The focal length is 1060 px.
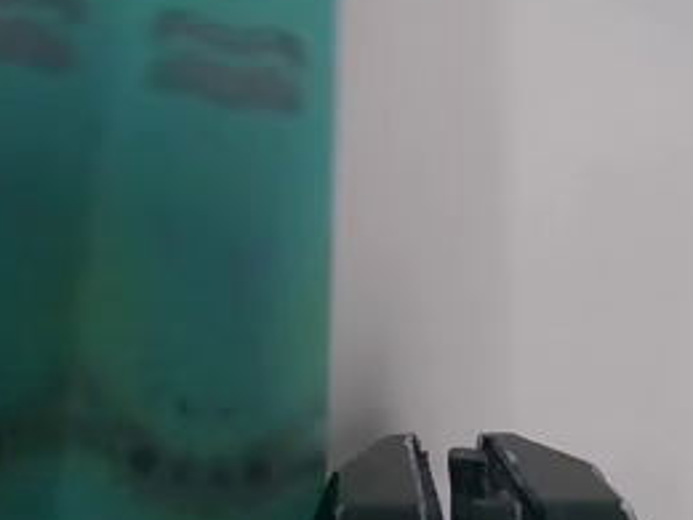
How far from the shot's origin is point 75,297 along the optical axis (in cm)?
10.2

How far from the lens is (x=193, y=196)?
0.112m

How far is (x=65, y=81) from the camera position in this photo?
11.2 cm

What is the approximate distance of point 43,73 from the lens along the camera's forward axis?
0.112m

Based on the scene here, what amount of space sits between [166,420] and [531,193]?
0.076m

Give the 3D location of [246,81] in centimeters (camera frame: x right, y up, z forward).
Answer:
(-1.1, 2.0, 12.1)

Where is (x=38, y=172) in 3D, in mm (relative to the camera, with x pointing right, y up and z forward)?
(-31, 9, 107)

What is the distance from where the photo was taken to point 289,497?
9.9 cm

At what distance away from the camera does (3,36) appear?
0.369ft

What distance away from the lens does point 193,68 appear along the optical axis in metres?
0.119

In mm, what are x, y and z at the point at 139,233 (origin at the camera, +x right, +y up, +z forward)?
(-21, 3, 107)

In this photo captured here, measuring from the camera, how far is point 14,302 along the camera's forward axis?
3.94 inches

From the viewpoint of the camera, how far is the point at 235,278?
0.109 meters
